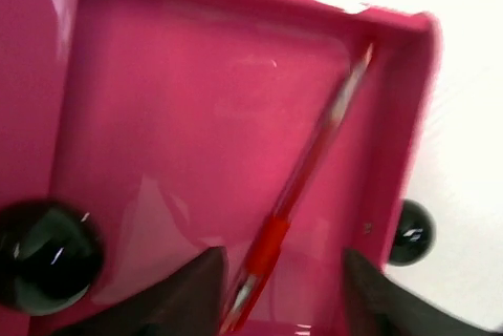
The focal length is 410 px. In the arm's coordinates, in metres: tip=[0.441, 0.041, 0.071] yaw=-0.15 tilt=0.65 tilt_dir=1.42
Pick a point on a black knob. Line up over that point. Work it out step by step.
Black knob: pixel (37, 251)
Spot straight below the gripper: (284, 224)
Error right in the image: about -0.056 m
Error up in the image: about 0.019 m, ignoring height (the point only appears below the landing spot because of the viewpoint)
Image right, in the arm's axes = (cos(yaw), sin(yaw)) = (cos(-0.15), sin(-0.15)) = (0.989, -0.149)
Image up, in the arm's axes = (-sin(yaw), cos(yaw)) = (0.149, 0.989)
Move = error right * image right + error up * image up = -0.056 * (0.989, -0.149) + 0.019 * (0.149, 0.989) = (-0.053, 0.027) m
Goal = tip + move = (0.441, 0.041) + (-0.053, 0.027) = (0.388, 0.068) m
Distance to move = sqrt((-0.053)^2 + 0.027^2) = 0.059 m
Already lined up (within 0.02 m)? 0.059 >= 0.02, so no
